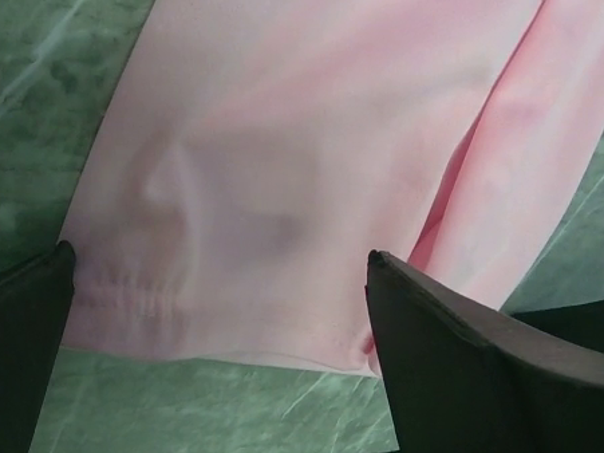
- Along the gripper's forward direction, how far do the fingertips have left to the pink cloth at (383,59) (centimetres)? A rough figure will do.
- 7 centimetres
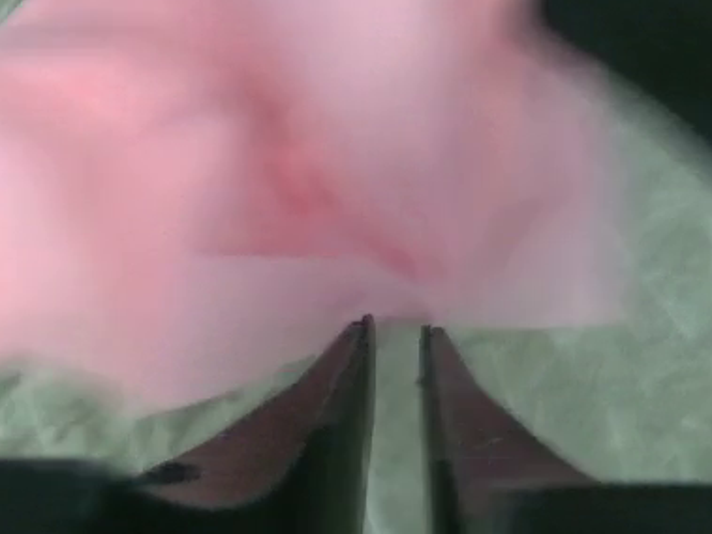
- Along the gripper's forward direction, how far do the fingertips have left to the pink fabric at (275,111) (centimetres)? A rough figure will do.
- 14 centimetres
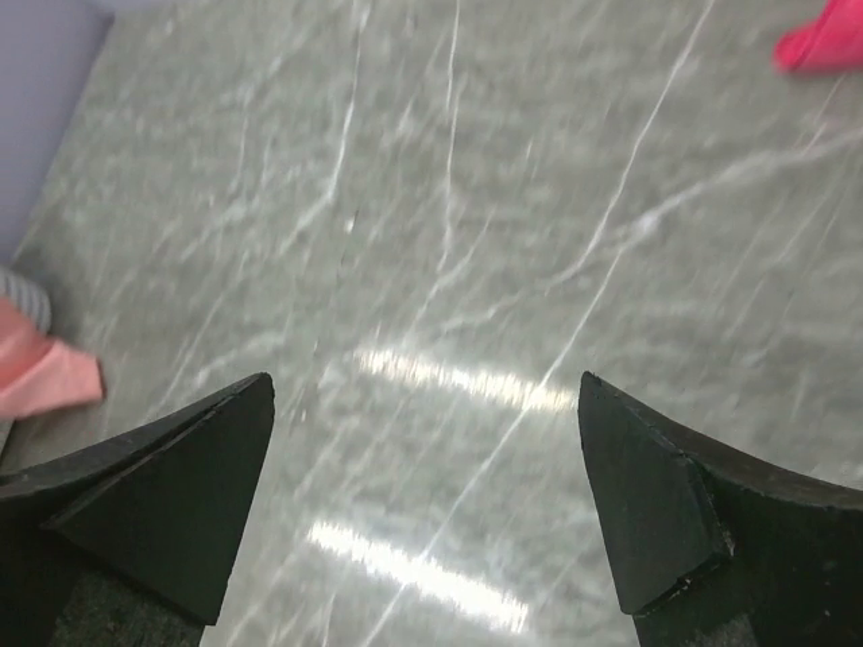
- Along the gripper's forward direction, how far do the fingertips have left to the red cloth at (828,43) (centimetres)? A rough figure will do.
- 25 centimetres
